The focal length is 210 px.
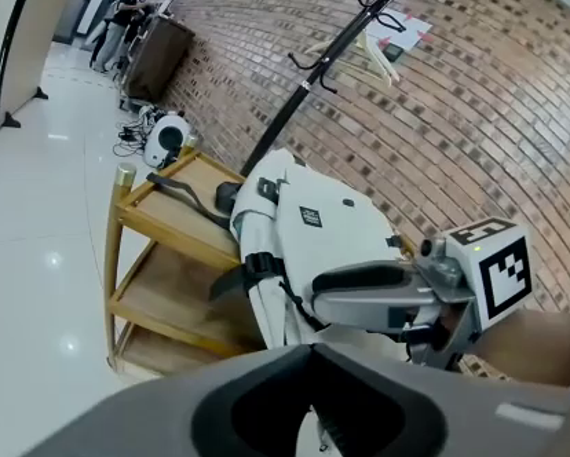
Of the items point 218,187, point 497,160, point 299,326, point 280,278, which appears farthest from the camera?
point 497,160

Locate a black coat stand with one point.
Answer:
[340,37]

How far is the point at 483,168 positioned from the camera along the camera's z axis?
1.966 ft

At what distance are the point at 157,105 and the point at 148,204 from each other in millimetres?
2718

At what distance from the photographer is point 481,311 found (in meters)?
0.107

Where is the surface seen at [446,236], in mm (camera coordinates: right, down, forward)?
(155, 5, 165)

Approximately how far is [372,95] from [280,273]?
3.308 feet

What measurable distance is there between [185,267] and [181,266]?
0.035ft

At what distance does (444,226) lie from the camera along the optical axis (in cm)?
70.4

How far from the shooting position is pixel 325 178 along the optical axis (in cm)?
44.8

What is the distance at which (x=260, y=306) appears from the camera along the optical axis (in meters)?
0.238

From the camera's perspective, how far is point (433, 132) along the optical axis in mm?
713

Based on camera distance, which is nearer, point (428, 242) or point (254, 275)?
point (428, 242)

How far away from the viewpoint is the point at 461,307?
4.64 inches

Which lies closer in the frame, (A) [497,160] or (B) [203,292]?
(B) [203,292]

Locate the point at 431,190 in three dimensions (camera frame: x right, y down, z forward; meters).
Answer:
(0.598, -0.169, 0.730)

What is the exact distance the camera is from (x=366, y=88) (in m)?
0.867

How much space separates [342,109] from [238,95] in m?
0.826
